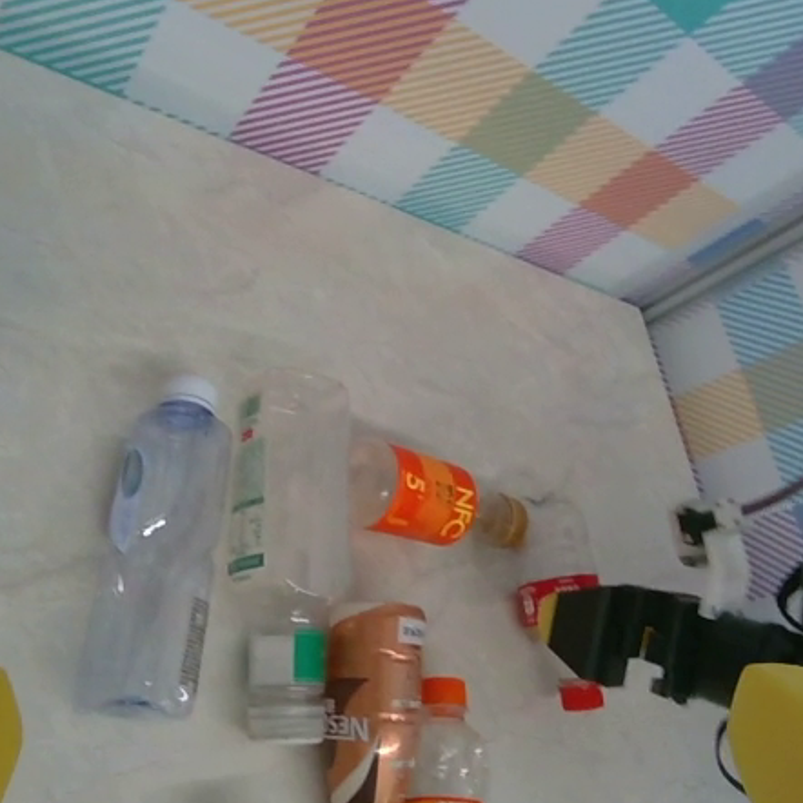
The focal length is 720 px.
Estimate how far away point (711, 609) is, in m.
0.44
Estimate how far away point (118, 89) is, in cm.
51.8
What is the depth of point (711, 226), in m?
0.80
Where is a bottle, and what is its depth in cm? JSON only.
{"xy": [149, 613], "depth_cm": 32.9}
